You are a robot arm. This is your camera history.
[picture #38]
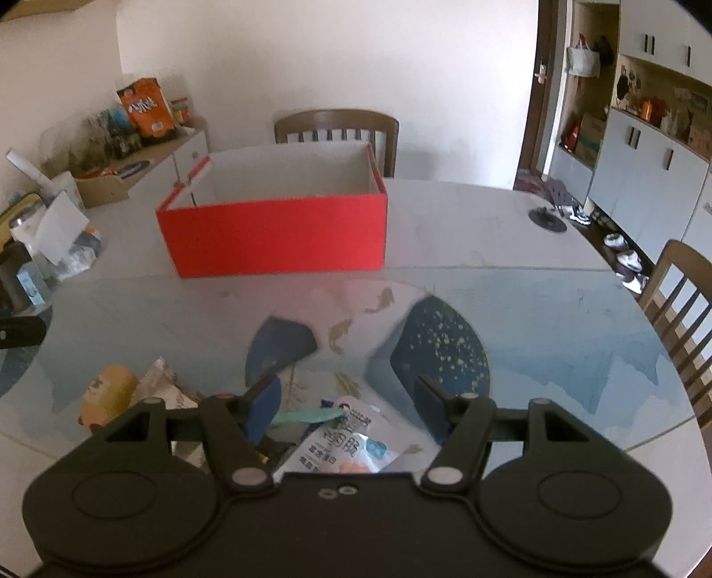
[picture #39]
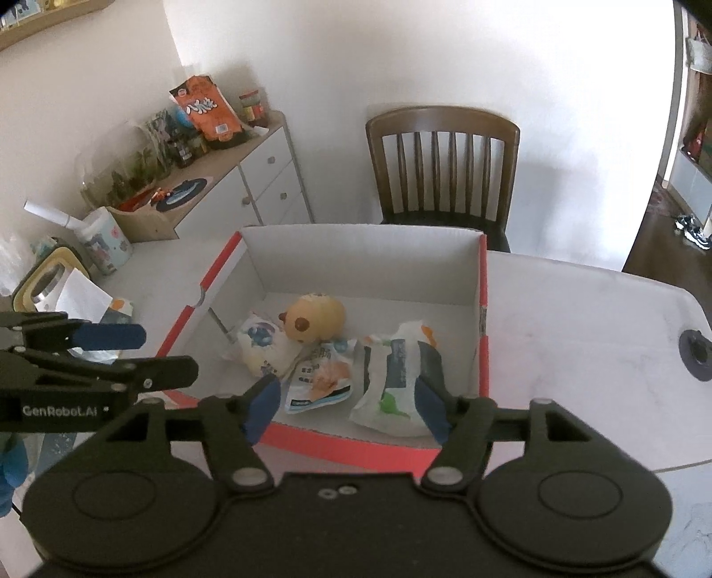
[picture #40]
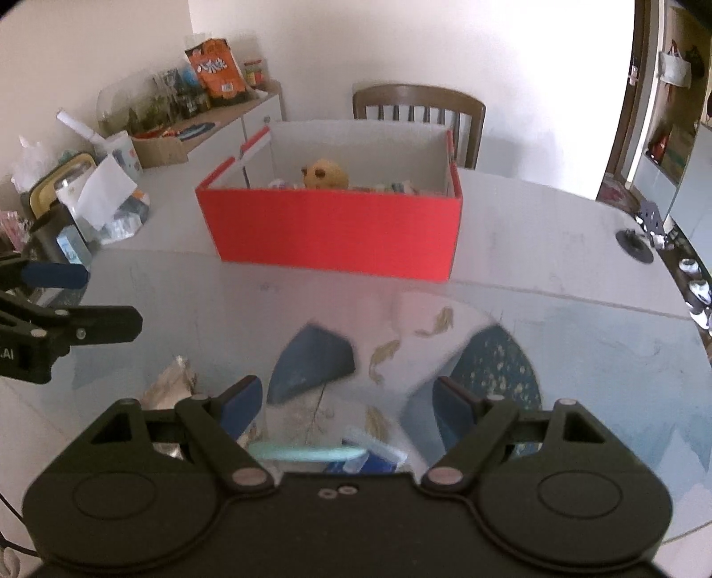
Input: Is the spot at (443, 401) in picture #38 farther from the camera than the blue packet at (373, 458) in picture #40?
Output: no
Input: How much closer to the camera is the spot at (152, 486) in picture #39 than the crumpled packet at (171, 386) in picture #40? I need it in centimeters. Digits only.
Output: 20.0
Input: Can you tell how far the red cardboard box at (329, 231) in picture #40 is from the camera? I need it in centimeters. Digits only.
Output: 32.8
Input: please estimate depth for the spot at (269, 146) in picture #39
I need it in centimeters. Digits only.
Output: 91.7
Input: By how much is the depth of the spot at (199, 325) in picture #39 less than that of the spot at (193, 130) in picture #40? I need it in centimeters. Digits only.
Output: 42.8
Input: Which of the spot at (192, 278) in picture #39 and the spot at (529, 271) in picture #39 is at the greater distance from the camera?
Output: spot at (192, 278) in picture #39
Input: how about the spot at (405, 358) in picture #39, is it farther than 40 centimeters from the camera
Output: no
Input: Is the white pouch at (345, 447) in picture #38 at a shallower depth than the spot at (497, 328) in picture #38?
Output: yes
